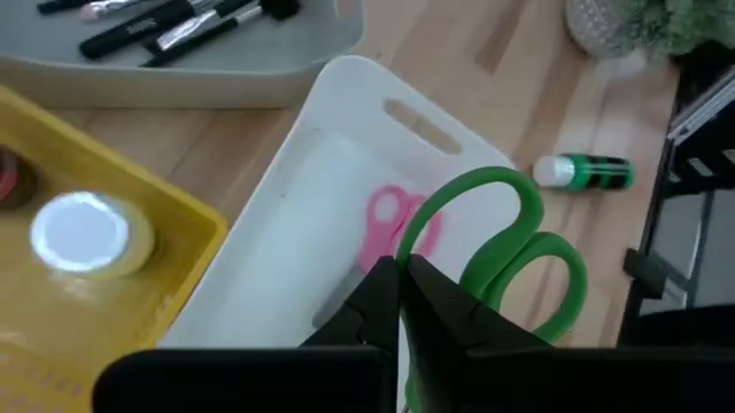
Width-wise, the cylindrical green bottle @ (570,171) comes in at 0.030 metres.
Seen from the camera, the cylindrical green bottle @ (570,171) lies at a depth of 0.318 metres.
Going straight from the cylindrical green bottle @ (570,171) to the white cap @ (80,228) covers 0.334 metres.
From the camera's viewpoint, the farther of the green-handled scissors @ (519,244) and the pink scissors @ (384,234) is the pink scissors.
